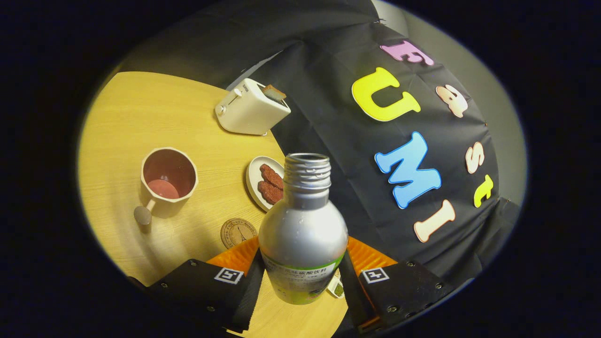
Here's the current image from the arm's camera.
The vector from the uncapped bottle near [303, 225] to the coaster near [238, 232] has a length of 0.25 m.
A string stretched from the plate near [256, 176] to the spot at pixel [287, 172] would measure 0.36 m.
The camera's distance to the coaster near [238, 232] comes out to 0.28 m.
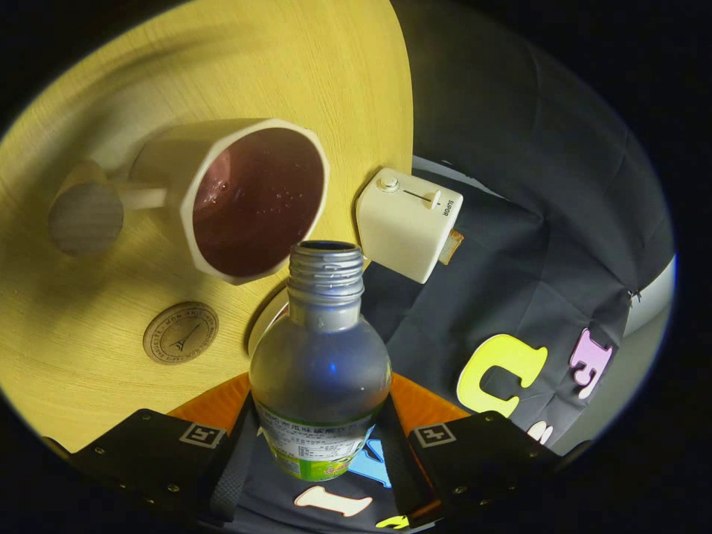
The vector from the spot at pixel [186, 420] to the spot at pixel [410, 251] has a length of 0.43 m.
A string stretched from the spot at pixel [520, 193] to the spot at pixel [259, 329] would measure 0.96 m.
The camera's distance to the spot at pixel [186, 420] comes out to 0.06 m.
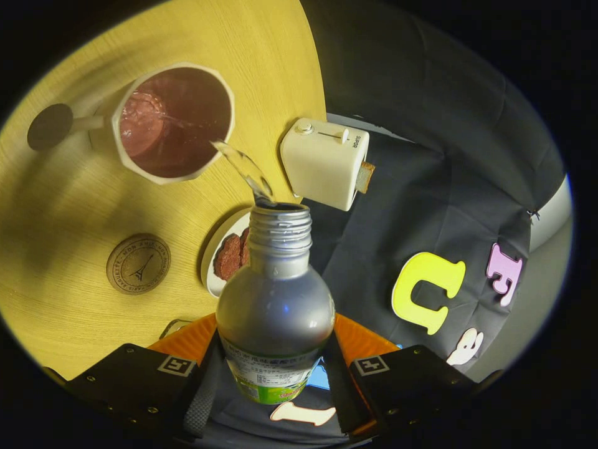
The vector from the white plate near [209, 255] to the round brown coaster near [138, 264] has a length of 0.12 m.
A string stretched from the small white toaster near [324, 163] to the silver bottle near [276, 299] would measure 0.35 m.
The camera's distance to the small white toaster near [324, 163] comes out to 0.39 m.
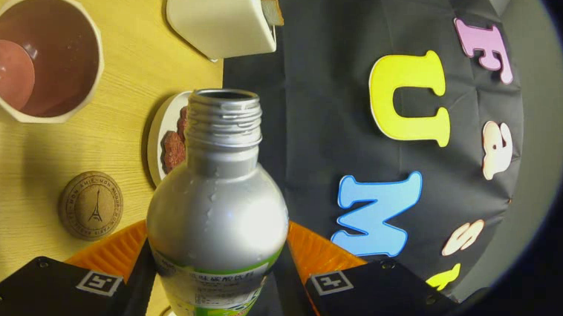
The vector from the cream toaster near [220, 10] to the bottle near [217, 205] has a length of 0.37 m.
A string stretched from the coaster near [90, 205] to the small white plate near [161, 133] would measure 0.17 m.
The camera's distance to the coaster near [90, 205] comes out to 0.21 m.
